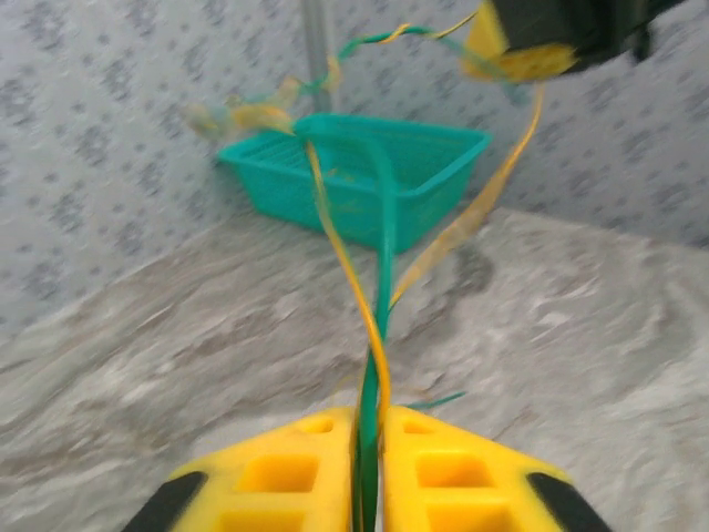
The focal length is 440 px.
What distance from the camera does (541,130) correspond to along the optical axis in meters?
0.66

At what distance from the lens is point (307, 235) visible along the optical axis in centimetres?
64.0

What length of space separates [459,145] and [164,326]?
0.49 m

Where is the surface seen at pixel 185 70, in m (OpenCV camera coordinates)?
(-0.243, -0.273, 0.601)

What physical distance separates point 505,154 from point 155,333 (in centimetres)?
57.4

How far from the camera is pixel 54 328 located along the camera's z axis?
0.49 m

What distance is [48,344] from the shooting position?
18.61 inches

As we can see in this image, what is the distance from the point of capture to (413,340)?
1.456 feet

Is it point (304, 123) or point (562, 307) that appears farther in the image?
point (304, 123)

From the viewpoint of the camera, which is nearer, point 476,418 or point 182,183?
point 476,418

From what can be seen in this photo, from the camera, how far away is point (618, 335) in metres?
0.43

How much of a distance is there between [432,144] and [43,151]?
52.6cm

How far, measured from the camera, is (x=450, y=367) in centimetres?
41.0

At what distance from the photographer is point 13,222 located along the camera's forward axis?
0.48 meters

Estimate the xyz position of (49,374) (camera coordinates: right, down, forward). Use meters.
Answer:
(-0.314, 0.109, 0.435)

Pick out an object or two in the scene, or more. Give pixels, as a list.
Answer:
- cables (383,266)

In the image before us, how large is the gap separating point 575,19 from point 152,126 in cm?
53.7

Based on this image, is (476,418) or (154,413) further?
(154,413)
